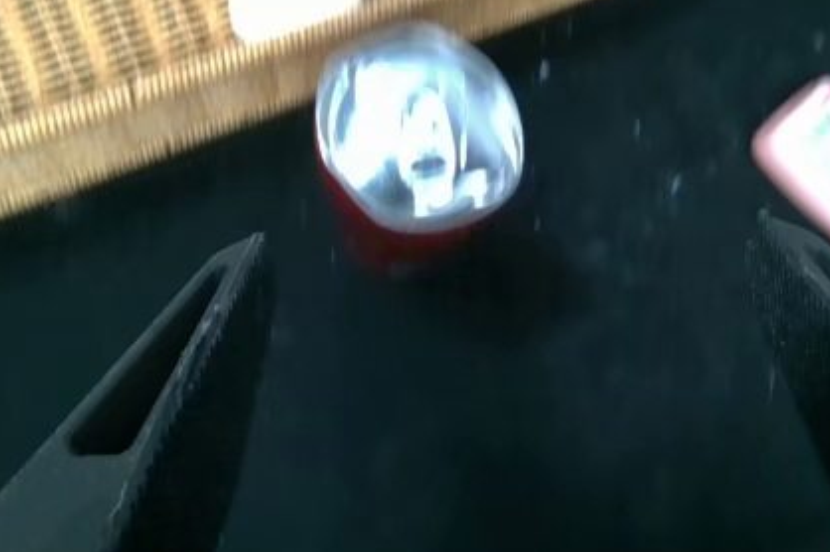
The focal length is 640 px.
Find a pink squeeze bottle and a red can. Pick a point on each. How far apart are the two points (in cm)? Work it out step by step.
Pink squeeze bottle: pixel (821, 153), depth ≈ 32.6 cm
Red can: pixel (419, 130), depth ≈ 17.0 cm
Offset across the image ≈ 19.7 cm
Depth offset = 32.6 - 17.0 = 15.6 cm
Straight-line distance = √(offset across the image² + depth offset²) = √(19.7² + 15.6²) = 25.1 cm
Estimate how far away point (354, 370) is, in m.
0.31
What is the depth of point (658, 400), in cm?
32.6
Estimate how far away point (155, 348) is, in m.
0.09
